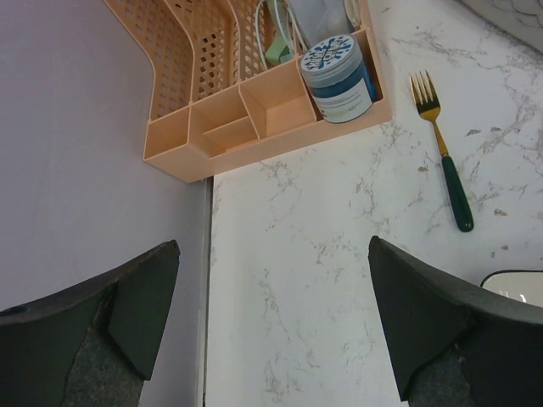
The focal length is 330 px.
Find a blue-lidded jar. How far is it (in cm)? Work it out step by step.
Location: (334, 72)
Endpoints: (321, 41), (357, 116)
Apparent span = √((357 - 321)² + (116 - 41)²) = 83 px
Physical span ≈ 8.9 cm
Distance = focal length × physical span / apparent span = 330 × 8.9 / 83 = 35.4 cm
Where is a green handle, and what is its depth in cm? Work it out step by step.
Location: (456, 195)
Endpoints: (443, 157), (468, 232)
Apparent span = √((468 - 443)² + (232 - 157)²) = 79 px
Physical span ≈ 8.1 cm
Distance = focal length × physical span / apparent span = 330 × 8.1 / 79 = 33.8 cm
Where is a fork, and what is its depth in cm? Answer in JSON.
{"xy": [422, 89], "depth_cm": 38.8}
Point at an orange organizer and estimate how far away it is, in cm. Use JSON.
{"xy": [225, 114], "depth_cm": 46.1}
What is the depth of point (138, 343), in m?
0.106
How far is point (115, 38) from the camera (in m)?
0.470
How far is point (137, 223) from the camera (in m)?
0.439
